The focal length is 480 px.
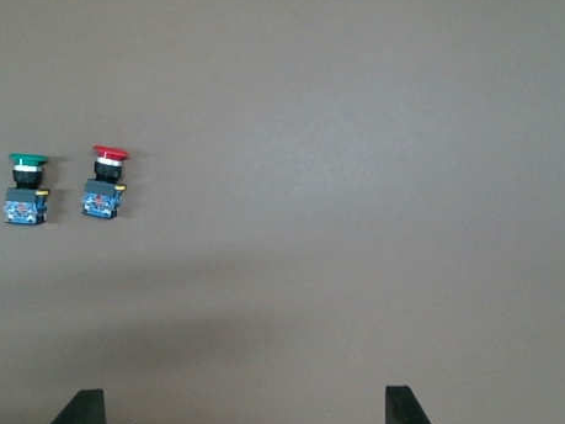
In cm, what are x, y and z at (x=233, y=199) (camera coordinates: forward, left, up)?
(55.9, 5.8, 1.5)

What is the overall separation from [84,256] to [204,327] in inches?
6.44

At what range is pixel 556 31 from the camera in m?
0.569

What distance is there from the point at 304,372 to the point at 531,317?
28.5cm

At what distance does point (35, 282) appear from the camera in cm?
55.1

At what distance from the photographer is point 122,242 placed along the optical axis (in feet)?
1.820

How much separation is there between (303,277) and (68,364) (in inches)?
11.69

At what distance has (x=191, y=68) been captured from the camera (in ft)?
1.812

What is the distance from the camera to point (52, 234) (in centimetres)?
55.0

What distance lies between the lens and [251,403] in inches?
22.31

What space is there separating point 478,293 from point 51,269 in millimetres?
509

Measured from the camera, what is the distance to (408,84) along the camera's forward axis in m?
0.564

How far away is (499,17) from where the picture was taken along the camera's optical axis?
566mm

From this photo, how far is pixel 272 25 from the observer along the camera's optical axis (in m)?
0.555

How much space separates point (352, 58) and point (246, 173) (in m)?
0.182

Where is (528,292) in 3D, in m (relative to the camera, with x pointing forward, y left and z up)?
(0.578, -0.300, -0.098)

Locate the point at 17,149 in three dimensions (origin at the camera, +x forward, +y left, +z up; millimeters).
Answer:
(546, 306, 72)

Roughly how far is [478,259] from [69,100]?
0.517m
